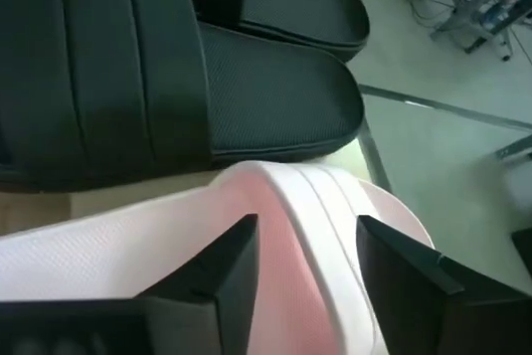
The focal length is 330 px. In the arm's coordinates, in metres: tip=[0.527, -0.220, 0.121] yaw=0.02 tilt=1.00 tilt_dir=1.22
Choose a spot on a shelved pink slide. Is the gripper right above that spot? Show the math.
Shelved pink slide: pixel (93, 257)
Where the gripper would land: (296, 238)
Gap right in the image ≈ -0.063 m
Gap up in the image ≈ -0.006 m
Image right, in the arm's axes = (cos(yaw), sin(yaw)) = (cos(0.02), sin(0.02)) = (1.000, 0.020)
Image up, in the arm's axes = (-sin(yaw), cos(yaw)) = (-0.020, 1.000)
Move = gap right × image right + gap up × image up = -0.063 × (1.000, 0.020) + (-0.006) × (-0.020, 1.000) = (-0.063, -0.007) m
New position = tip + move = (0.527, -0.220) + (-0.063, -0.007) = (0.464, -0.227) m
Length of the move = √((-0.063)² + (-0.007)²) = 0.063 m
Lined up (within 0.02 m)? 0.063 ≥ 0.02, so no
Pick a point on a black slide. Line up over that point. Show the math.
Black slide: pixel (321, 19)
Where the gripper would land: (296, 238)
Gap right in the image ≈ 0.045 m
Gap up in the image ≈ 0.198 m
Image right, in the arm's axes = (cos(yaw), sin(yaw)) = (cos(0.02), sin(0.02)) = (1.000, 0.020)
Image up, in the arm's axes = (-sin(yaw), cos(yaw)) = (-0.020, 1.000)
Move = gap right × image right + gap up × image up = 0.045 × (1.000, 0.020) + 0.198 × (-0.020, 1.000) = (0.041, 0.199) m
New position = tip + move = (0.527, -0.220) + (0.041, 0.199) = (0.568, -0.021) m
Length of the move = √(0.041² + 0.199²) = 0.203 m
Lined up to begin with (within 0.02 m)? 0.203 ≥ 0.02, so no
